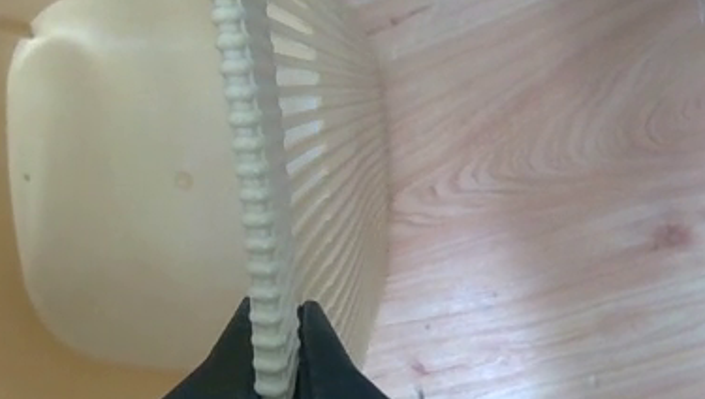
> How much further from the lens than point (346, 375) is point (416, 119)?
Something like 28.6 cm.
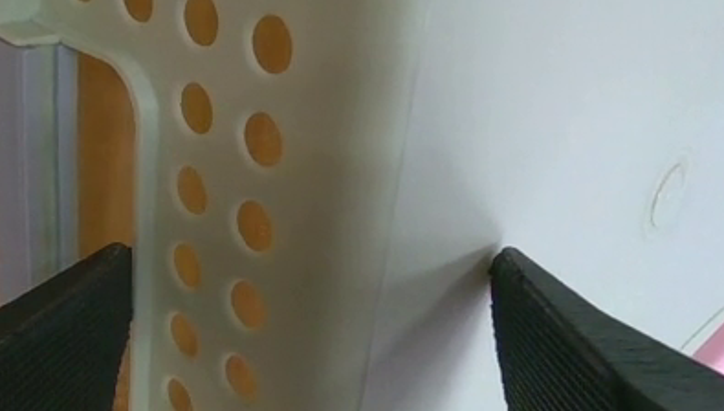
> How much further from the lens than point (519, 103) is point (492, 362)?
Something like 3.0 cm.
